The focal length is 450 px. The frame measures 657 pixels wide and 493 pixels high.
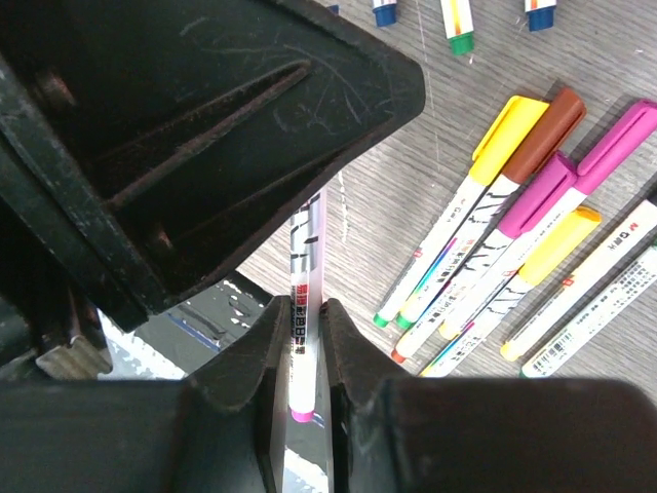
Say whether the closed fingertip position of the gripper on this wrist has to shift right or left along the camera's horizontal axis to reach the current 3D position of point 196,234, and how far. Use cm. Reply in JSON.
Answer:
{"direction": "left", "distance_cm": 1.8}

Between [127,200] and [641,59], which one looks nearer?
[127,200]

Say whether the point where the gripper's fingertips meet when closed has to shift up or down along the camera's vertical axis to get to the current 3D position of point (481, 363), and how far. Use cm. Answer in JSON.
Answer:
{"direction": "down", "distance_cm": 4.6}

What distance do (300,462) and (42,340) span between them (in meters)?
0.320

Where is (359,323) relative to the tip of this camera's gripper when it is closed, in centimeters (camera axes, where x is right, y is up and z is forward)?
(2.7, -2.7, 12.4)

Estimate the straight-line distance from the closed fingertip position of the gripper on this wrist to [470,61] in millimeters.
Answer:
132

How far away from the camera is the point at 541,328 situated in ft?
0.732

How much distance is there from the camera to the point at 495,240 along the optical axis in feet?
0.702

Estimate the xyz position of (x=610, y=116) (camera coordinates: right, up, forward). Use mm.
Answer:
(116, 53, 186)

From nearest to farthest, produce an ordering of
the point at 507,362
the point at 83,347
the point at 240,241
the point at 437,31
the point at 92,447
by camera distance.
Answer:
the point at 92,447
the point at 83,347
the point at 240,241
the point at 437,31
the point at 507,362

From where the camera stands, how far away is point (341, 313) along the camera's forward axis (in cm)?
12.1

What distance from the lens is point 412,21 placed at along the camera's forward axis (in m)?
0.199

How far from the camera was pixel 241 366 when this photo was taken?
0.085m

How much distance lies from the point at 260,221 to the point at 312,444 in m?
0.281

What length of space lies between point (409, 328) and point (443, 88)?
13.0 centimetres

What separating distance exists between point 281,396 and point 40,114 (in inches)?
3.10

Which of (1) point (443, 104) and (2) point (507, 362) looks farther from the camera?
(2) point (507, 362)

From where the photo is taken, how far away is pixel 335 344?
9.7cm

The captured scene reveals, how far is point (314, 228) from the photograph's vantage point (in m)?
0.125

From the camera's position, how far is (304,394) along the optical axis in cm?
15.7

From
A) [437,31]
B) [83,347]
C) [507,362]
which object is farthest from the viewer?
[507,362]

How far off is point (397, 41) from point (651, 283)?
6.28 inches

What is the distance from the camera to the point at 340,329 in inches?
4.22

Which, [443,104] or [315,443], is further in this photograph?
[315,443]

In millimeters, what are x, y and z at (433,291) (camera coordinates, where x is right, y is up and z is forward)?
(55, -24, 236)

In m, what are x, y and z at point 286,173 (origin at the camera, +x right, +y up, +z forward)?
(-0.009, 0.016, 0.096)

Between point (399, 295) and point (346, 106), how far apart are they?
0.163 metres
